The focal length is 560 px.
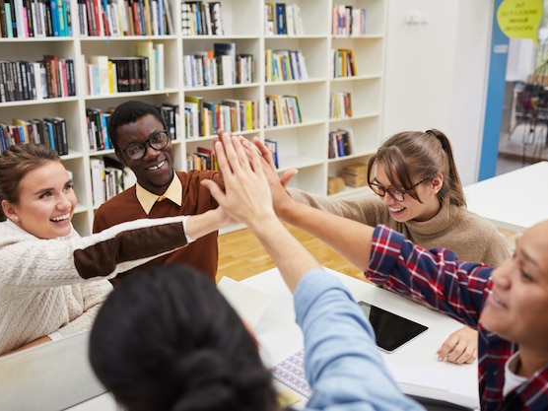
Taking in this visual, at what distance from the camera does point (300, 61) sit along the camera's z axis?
15.9 ft

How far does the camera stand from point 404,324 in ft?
5.43

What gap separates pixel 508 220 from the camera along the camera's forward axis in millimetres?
2504

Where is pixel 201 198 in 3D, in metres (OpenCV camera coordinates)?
(-0.27, -0.03, 2.09)

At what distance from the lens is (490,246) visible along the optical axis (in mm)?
1902

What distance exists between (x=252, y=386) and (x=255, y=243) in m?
3.78

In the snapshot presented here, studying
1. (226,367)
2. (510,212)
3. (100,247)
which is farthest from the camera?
(510,212)

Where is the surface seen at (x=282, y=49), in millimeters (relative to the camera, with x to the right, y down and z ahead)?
(74, -1383, 4942)

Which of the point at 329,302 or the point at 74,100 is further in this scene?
the point at 74,100

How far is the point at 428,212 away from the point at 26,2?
2.75 metres

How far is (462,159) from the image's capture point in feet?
17.8

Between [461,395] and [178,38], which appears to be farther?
[178,38]

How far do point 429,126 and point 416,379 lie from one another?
4.29 meters

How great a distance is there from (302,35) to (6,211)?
11.8 feet

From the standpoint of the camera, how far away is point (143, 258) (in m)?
1.42

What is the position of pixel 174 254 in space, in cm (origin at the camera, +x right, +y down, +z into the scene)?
(-36, 18, 201)

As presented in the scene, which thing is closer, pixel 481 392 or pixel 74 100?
pixel 481 392

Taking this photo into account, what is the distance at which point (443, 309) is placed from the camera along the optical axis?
125cm

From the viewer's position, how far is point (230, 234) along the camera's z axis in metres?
4.64

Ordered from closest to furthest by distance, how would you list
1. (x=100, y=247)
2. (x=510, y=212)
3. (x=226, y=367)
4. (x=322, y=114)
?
(x=226, y=367)
(x=100, y=247)
(x=510, y=212)
(x=322, y=114)

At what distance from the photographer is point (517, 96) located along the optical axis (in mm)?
5516

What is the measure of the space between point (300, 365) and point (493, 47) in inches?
184

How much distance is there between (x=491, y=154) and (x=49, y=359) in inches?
208
